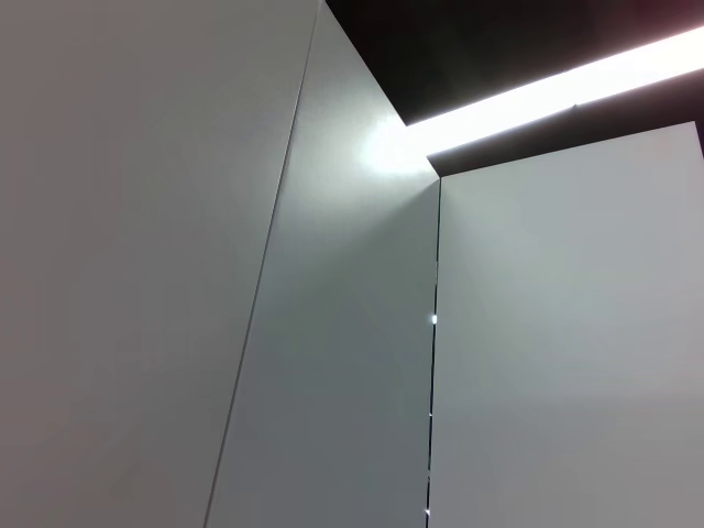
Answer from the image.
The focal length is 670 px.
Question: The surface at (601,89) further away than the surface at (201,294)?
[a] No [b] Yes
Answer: b

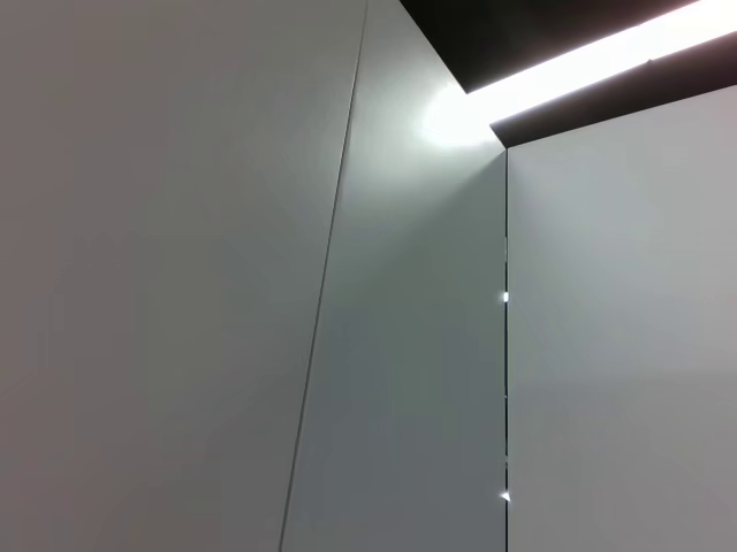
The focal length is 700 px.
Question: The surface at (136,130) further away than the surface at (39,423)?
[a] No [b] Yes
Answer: b

